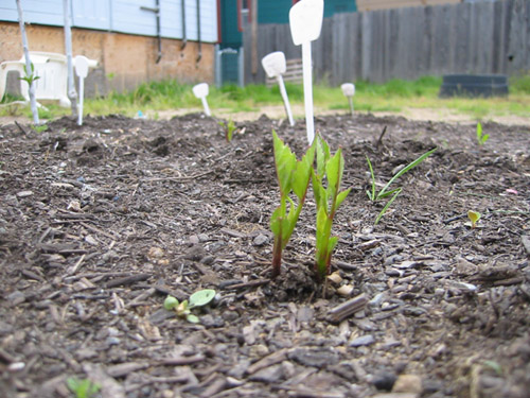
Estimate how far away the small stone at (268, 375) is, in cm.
37.4
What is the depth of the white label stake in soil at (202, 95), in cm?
135.5
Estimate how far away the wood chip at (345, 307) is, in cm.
43.9
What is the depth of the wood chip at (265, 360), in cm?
38.9
